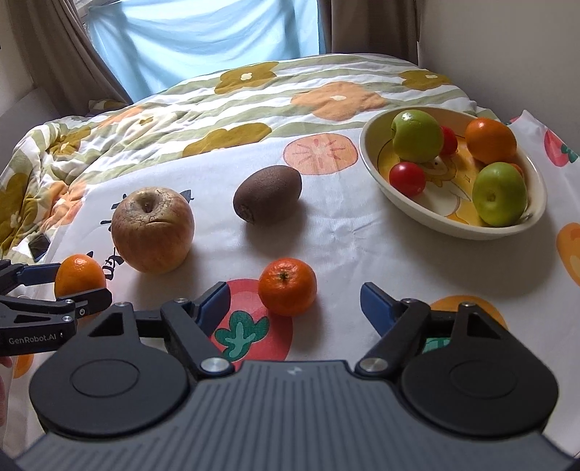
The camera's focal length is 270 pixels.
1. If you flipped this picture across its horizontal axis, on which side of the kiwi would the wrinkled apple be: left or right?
left
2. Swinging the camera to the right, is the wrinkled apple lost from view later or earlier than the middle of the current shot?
earlier
